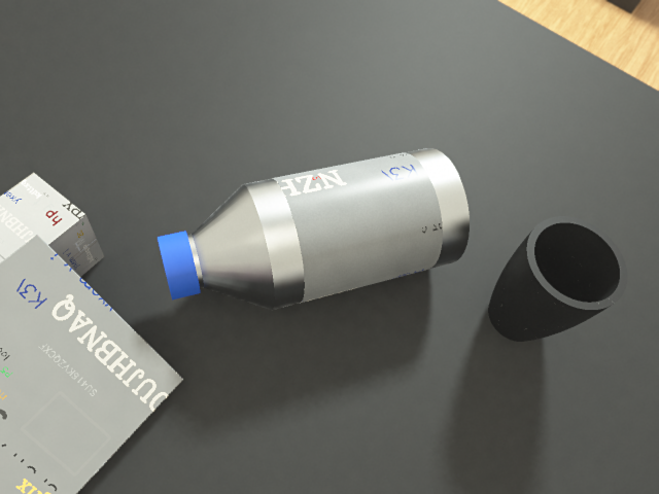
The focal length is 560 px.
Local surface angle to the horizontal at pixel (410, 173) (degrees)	9
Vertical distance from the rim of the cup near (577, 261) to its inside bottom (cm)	6.4
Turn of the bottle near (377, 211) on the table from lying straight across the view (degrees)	19
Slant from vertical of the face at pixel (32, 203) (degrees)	90
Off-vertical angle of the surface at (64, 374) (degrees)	61
